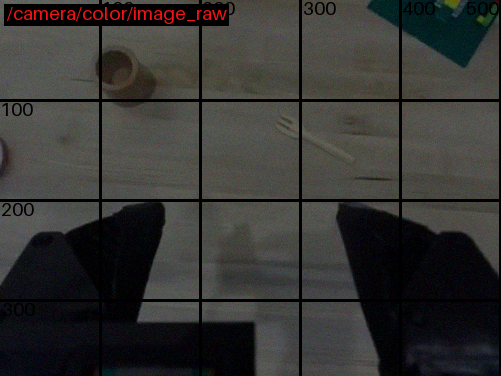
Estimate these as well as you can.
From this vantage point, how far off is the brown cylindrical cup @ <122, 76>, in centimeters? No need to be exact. Depth: 49cm.
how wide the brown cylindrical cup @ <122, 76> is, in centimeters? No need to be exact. Around 5cm, I'd say.
